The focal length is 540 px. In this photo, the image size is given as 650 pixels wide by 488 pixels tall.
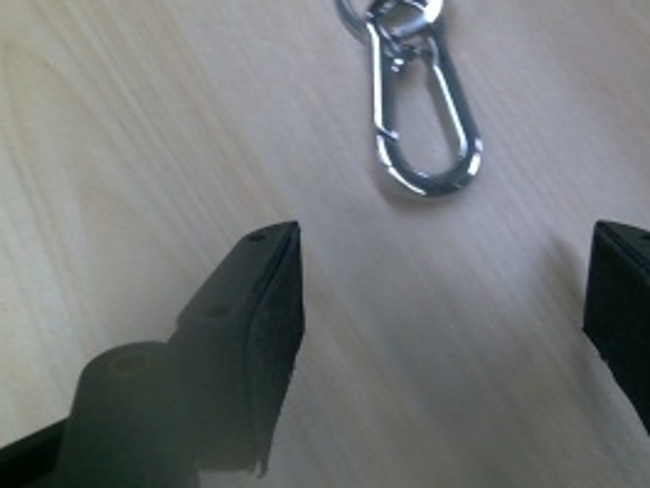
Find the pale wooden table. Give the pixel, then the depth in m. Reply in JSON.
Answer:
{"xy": [65, 92], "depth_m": 0.135}

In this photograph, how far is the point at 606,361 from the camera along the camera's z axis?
8.4 cm

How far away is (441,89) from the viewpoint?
0.387 feet

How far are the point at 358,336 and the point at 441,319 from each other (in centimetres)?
1.9

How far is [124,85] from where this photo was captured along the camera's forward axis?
13.3 centimetres

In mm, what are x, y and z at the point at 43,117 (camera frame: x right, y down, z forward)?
(-66, -30, 135)

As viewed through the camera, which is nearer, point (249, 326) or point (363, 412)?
point (249, 326)

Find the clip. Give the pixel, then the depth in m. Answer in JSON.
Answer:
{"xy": [422, 119], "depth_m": 0.120}

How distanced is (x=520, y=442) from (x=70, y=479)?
88mm

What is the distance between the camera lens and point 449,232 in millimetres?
117

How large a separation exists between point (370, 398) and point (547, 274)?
4.7 cm

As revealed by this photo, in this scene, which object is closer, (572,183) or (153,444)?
(153,444)

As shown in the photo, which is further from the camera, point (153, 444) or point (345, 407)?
point (345, 407)

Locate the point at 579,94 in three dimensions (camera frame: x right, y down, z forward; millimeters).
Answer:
(58, -34, 114)

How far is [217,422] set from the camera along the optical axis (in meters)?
0.071

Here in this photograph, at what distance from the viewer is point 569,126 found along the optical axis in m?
0.114

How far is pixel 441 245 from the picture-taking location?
0.117 m

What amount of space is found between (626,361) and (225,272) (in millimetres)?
63

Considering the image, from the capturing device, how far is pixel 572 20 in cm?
11.6
